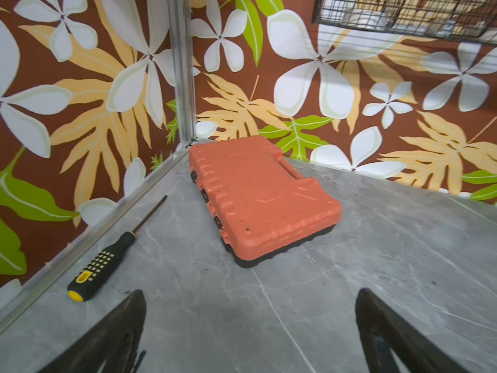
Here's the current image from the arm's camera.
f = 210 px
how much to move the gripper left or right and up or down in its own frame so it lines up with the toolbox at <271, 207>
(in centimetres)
Right: 3.2 centimetres, down: 8.7 centimetres
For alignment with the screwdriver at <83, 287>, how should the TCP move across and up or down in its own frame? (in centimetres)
Left: 18.8 centimetres, down: 11.8 centimetres
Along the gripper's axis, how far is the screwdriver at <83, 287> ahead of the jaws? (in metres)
Roughly 0.100 metres
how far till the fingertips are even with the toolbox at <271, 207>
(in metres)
Roughly 0.207 metres
